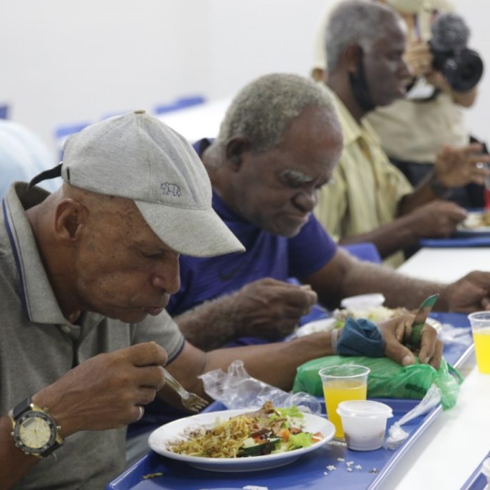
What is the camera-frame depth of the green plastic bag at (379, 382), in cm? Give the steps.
Opposite edges: (297, 368), (461, 384)
Real size across the line of sight ≈ 29.5 cm
Size in pixels = √((461 − 297)² + (384 − 368)²) = 165 px
Focal length ≈ 960 px
Distance from the camera = focal length × real size ÷ size in pixels = 960 × 29.5 ÷ 165 = 171.6 cm
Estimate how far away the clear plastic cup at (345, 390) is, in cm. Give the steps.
Opposite edges: (342, 364), (342, 439)
Real size across the line of sight ≈ 12.7 cm
Size in pixels = 439 − 364 = 75 px
Distance from the camera = focal length × real size ÷ size in pixels = 960 × 12.7 ÷ 75 = 162.6 cm
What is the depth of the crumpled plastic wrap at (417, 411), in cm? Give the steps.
Opposite edges: (439, 390), (384, 447)
Real size across the line of sight ≈ 13.1 cm
Size in pixels = √((439 − 384)² + (447 − 390)²) = 79 px
Distance from the camera = focal length × real size ÷ size in pixels = 960 × 13.1 ÷ 79 = 159.2 cm
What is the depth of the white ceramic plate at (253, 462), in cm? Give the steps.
Opposite edges: (147, 438), (334, 437)
Real size across the line of sight ≈ 28.9 cm
Size in pixels = √((334 − 147)² + (438 − 437)²) = 187 px
Distance from the camera = focal length × real size ÷ size in pixels = 960 × 28.9 ÷ 187 = 148.4 cm
